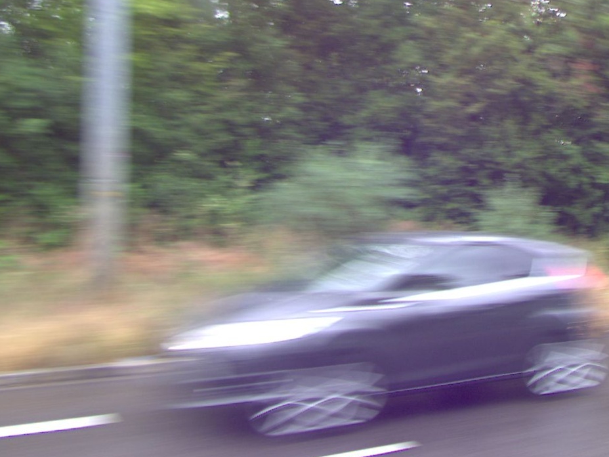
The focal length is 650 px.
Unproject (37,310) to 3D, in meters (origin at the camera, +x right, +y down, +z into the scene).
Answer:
(-3.10, 0.93, 8.17)

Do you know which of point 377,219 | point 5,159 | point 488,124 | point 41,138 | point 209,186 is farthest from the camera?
point 488,124

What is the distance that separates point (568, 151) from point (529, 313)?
14.8 metres

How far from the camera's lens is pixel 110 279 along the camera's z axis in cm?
843

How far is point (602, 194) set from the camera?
67.3ft

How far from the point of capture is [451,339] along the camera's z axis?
203 inches

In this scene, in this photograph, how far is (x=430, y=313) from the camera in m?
4.99

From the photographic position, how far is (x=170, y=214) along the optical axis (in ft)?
48.5

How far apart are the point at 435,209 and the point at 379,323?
542 inches

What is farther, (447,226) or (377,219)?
(447,226)

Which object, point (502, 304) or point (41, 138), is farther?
point (41, 138)

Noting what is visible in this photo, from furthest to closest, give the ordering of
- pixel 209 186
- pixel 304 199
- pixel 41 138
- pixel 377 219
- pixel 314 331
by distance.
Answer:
pixel 209 186, pixel 41 138, pixel 304 199, pixel 377 219, pixel 314 331

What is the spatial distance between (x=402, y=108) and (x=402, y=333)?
1542 cm

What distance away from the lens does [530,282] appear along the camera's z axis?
18.2 ft

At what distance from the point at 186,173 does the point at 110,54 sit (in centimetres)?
716

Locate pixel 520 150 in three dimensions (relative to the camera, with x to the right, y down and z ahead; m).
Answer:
(6.18, -2.15, 17.77)

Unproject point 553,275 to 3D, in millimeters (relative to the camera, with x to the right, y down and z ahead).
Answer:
(2257, 409, 5598)

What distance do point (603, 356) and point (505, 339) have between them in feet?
3.97

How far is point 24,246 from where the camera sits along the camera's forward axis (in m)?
13.5

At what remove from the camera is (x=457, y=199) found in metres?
18.1

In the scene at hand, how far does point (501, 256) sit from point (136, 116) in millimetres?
10797

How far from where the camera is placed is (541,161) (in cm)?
1852

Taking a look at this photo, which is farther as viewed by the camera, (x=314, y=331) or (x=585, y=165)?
(x=585, y=165)
